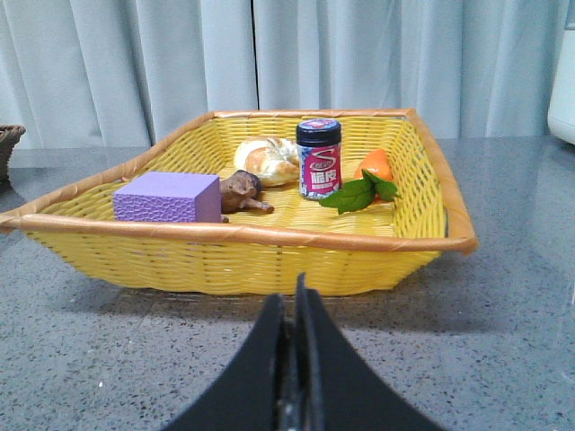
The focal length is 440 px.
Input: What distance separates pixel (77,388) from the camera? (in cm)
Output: 24.1 cm
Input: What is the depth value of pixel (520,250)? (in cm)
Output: 36.4 cm
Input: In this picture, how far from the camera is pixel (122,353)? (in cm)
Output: 26.6 cm
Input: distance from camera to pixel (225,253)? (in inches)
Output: 10.3 in
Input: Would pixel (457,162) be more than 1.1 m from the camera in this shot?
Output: No
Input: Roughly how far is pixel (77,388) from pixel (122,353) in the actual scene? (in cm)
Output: 3.1 cm
